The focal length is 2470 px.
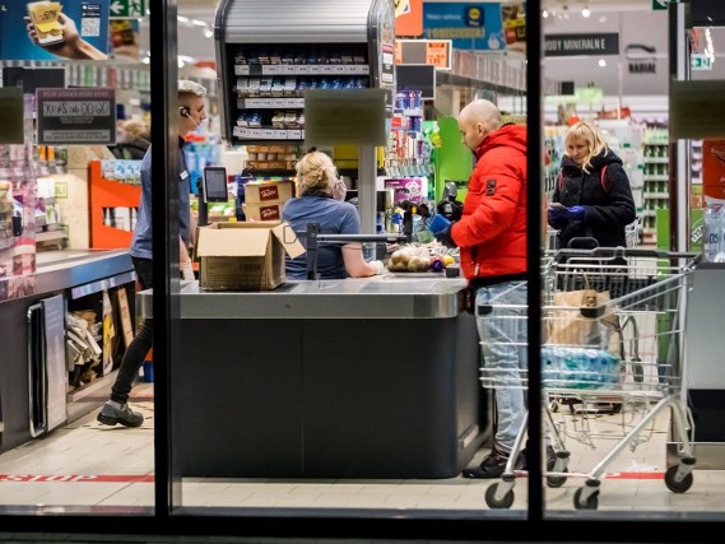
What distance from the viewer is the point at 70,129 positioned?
1290 centimetres

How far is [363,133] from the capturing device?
9.64 metres

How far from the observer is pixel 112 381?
1551cm

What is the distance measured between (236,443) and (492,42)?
557 inches

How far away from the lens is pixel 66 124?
12951 mm

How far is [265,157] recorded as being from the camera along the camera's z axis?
14.4 m

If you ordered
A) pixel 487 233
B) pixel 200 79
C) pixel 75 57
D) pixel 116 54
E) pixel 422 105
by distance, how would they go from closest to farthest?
pixel 487 233, pixel 75 57, pixel 422 105, pixel 116 54, pixel 200 79

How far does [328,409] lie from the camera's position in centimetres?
1101

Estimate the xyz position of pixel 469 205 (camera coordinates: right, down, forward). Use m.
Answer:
(0.48, -0.29, 10.99)

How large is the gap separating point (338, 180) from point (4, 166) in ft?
5.60

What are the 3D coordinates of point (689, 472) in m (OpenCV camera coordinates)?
(1.38, 0.84, 10.42)

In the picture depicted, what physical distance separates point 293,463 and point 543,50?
10.2 feet

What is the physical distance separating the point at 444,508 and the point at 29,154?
465 cm

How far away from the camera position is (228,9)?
13814 millimetres

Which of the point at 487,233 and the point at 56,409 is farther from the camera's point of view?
the point at 56,409

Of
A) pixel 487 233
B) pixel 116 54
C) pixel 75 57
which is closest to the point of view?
pixel 487 233

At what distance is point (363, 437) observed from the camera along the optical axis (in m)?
11.0

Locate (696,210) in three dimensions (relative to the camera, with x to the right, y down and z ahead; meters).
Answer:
(1.50, -0.28, 11.11)

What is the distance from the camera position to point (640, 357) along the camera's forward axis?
1003 cm

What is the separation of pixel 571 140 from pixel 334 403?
3.67 meters

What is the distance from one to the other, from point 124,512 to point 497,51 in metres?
15.9

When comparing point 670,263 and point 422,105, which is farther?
point 422,105

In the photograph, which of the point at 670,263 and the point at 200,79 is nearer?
the point at 670,263
